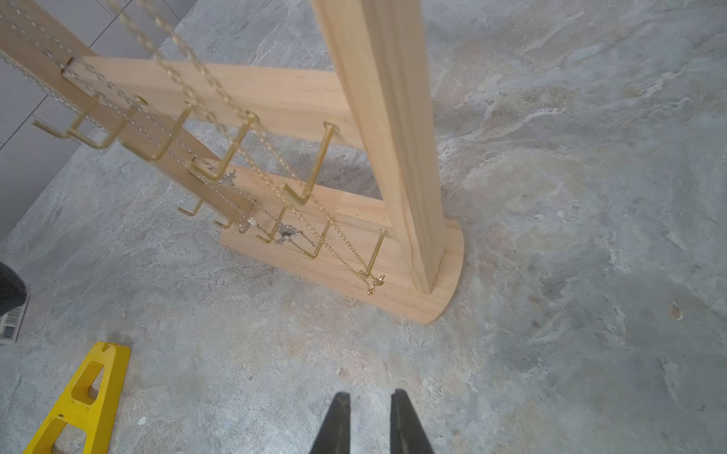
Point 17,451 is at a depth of 12.5 in.
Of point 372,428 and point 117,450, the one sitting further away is point 117,450.
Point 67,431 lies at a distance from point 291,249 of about 11.4 in.
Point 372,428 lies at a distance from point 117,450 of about 10.0 in.
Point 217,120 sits 5.6 in from the camera.
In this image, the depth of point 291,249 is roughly 11.8 in.
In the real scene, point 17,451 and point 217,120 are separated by 17.3 in, point to point.
